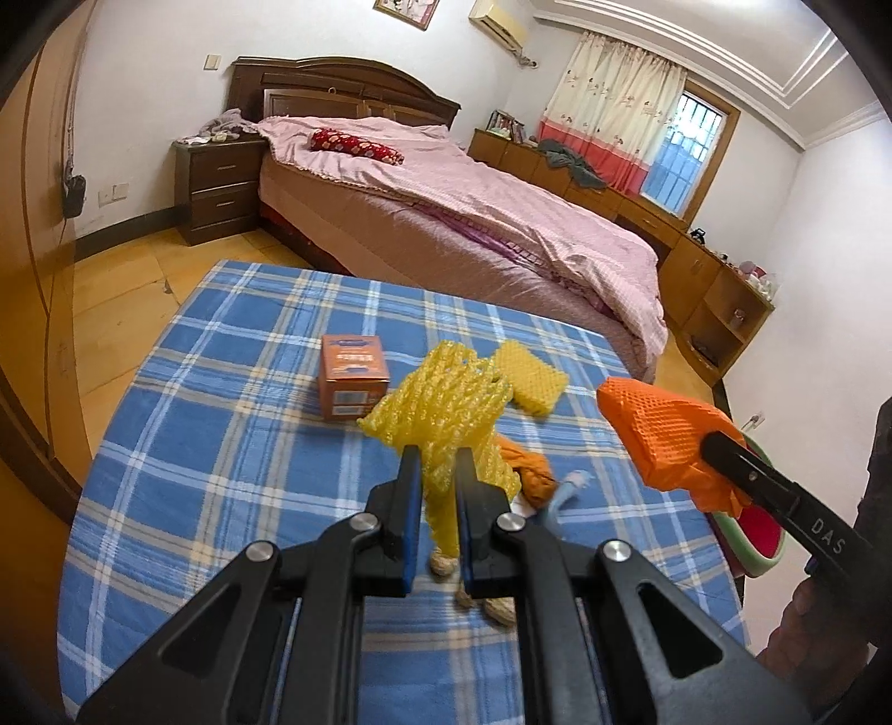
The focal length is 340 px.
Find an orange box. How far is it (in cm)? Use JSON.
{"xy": [353, 380], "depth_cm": 22.1}
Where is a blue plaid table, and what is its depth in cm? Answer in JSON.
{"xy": [212, 424], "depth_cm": 20.2}
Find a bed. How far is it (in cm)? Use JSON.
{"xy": [474, 223], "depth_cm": 98.4}
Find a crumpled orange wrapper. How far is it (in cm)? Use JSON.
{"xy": [533, 472], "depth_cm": 22.1}
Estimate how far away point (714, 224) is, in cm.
232.1
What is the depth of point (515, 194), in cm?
158.0
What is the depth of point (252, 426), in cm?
21.4
